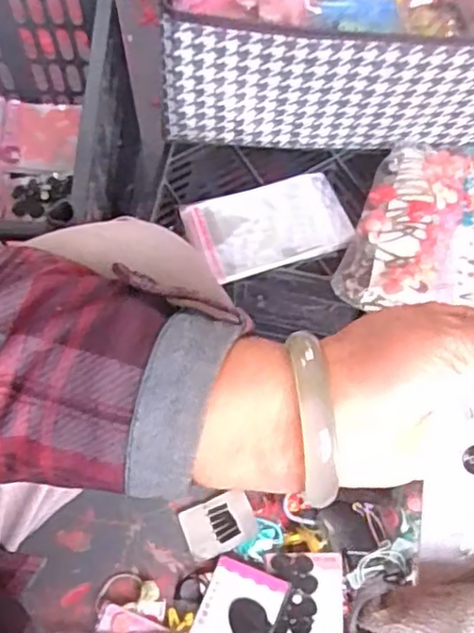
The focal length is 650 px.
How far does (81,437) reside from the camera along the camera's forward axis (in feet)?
0.888

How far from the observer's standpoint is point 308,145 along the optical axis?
73.9cm

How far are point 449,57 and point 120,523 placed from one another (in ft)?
1.965

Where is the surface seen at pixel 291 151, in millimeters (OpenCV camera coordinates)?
(61, -179, 756)

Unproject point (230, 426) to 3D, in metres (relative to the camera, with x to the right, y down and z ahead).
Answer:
(-0.003, 0.047, 0.264)

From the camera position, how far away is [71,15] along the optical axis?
807mm

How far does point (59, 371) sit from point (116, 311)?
0.036 metres

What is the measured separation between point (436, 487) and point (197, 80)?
0.484 m

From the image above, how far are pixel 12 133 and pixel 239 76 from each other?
0.404 meters

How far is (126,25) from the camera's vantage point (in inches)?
43.17

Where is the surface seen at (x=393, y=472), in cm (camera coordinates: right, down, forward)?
(6.8, 7.0, 27.9)

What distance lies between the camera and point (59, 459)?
0.283m

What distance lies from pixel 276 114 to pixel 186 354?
0.470 meters

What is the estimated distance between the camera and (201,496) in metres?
0.772

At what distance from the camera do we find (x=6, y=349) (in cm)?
27.2

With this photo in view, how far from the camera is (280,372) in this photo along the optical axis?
265 millimetres

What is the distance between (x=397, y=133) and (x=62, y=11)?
41.5 centimetres

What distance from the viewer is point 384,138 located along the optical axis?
0.724 meters
